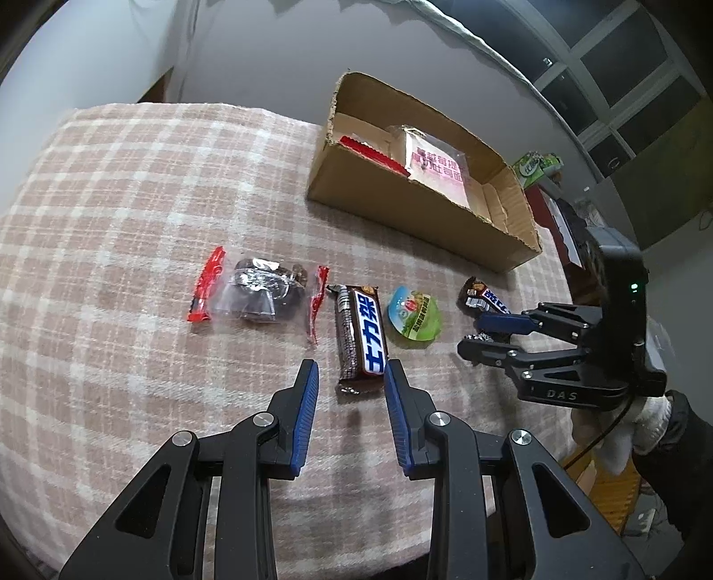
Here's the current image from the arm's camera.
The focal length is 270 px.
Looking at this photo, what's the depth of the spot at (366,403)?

17.4 cm.

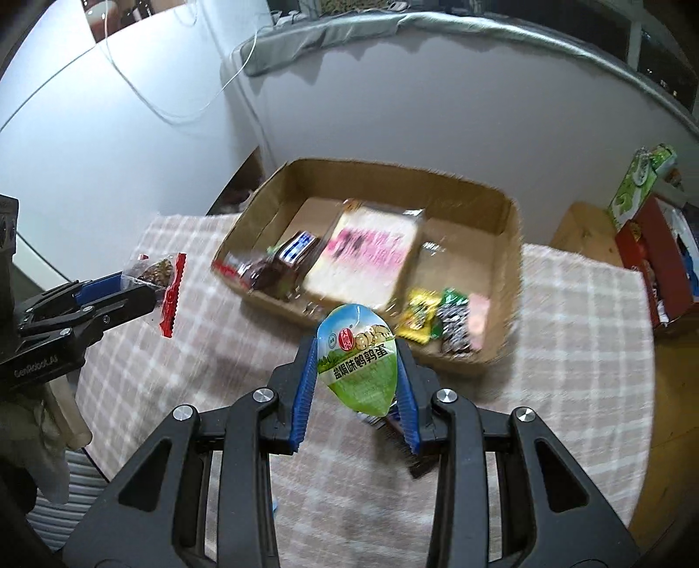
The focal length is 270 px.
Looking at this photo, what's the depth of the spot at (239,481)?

4.4 cm.

